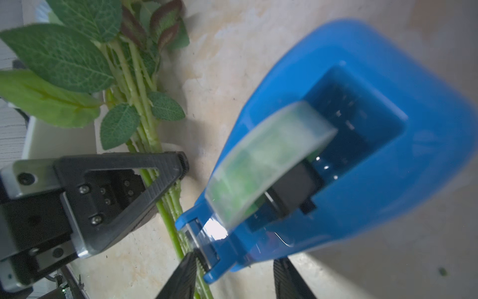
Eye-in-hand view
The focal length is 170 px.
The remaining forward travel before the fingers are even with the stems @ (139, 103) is 6.0 cm.
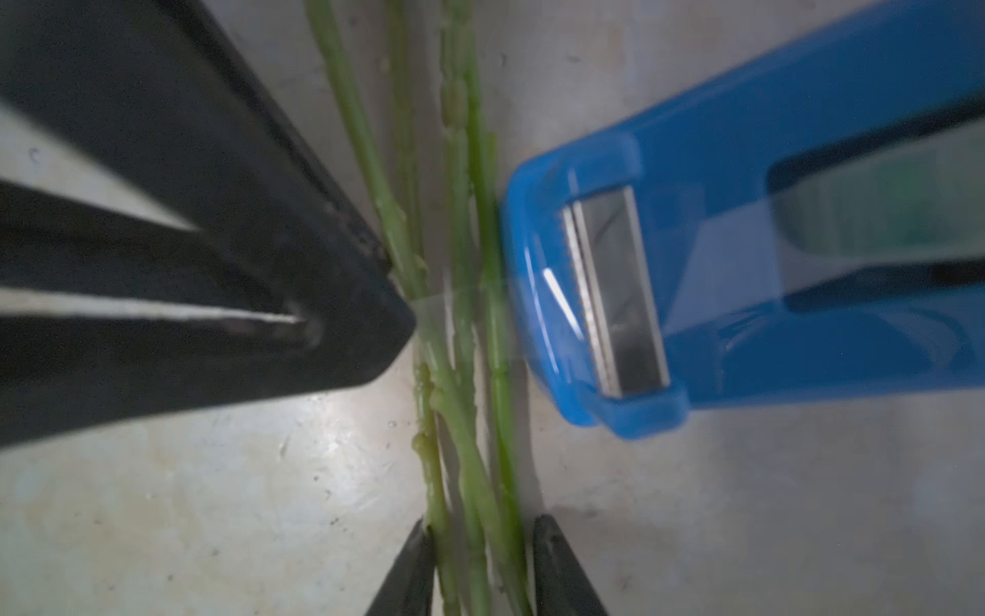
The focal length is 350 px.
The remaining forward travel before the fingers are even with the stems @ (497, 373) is 0.7 cm.
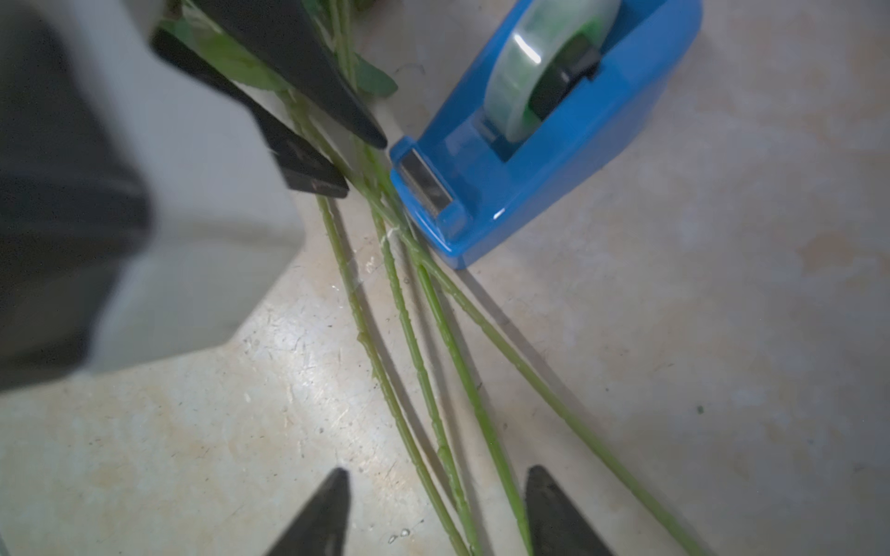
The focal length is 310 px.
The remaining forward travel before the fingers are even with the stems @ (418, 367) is 5.5 cm.
